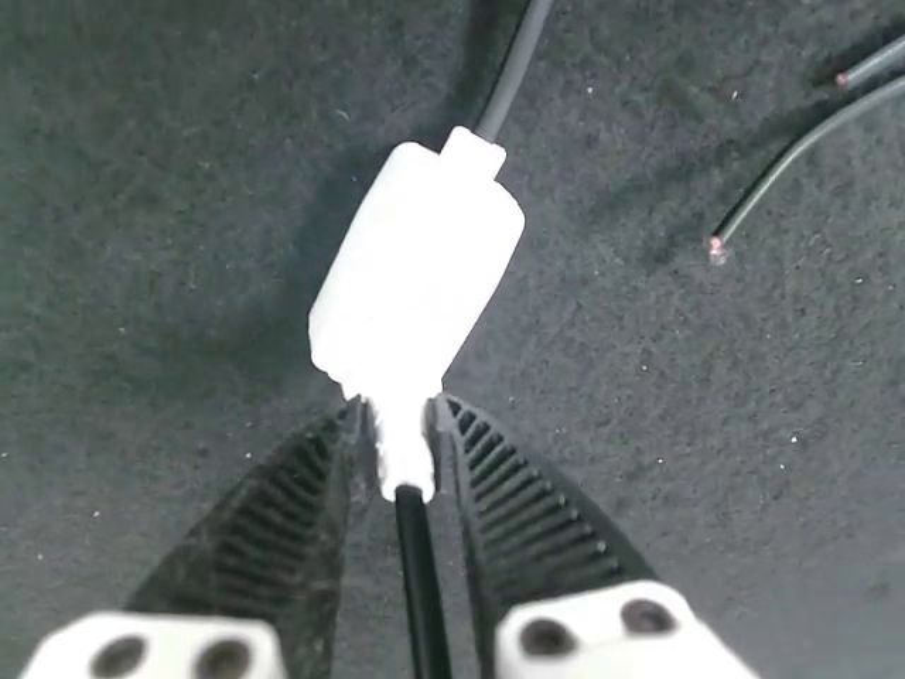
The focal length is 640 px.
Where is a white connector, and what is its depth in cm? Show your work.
Location: (434, 232)
Endpoints: (327, 280), (472, 329)
Apparent size = √((472 - 327)² + (329 - 280)²) = 153 px
Physical size ≈ 3.4 cm
Depth = focal length × physical size / apparent size = 640 × 3.4 / 153 = 14.2 cm
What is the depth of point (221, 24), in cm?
11.5
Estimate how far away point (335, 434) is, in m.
0.12
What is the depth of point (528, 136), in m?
0.14
